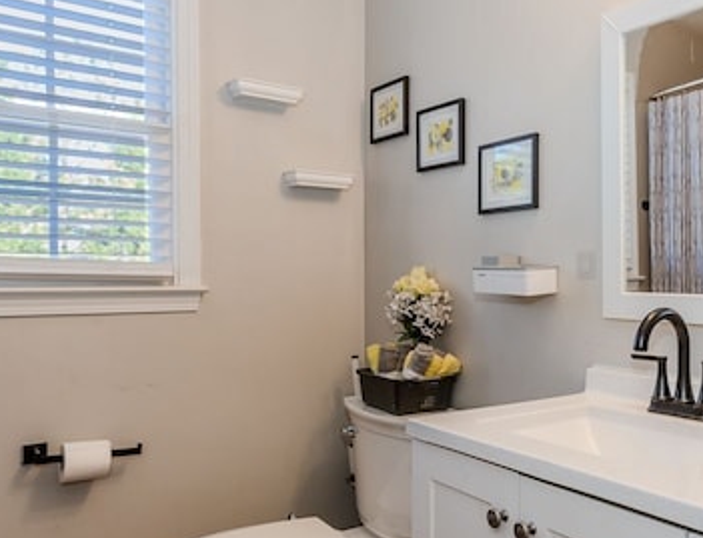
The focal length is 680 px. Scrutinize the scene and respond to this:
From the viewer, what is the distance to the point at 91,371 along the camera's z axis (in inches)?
81.6

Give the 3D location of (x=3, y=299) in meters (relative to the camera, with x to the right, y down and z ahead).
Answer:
(-0.91, 0.08, 1.97)

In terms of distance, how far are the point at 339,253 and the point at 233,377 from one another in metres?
0.57

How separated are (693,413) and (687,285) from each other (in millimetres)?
288

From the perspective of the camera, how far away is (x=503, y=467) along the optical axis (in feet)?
3.70

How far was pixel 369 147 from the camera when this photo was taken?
8.17 ft

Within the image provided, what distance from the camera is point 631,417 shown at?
137cm

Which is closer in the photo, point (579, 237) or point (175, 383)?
point (579, 237)

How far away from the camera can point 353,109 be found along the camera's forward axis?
2.50m

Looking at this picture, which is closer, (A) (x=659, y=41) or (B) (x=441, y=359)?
(A) (x=659, y=41)

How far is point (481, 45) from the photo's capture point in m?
1.94

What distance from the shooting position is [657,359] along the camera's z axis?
52.6 inches

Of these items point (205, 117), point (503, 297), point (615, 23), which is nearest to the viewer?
point (615, 23)

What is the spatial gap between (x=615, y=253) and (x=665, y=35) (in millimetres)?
499

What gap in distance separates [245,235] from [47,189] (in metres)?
0.56

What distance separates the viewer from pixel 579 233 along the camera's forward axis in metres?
1.62

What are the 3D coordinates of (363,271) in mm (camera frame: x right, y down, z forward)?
(55, 9, 2508)

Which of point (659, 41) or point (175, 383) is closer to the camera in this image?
point (659, 41)

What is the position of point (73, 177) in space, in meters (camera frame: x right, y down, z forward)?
(-0.77, -0.26, 2.07)

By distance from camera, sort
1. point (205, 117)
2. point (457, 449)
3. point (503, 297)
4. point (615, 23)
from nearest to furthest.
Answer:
point (457, 449) → point (615, 23) → point (503, 297) → point (205, 117)

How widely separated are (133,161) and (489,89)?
1080 mm

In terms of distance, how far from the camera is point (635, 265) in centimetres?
149

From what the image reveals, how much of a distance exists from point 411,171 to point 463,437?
1216mm
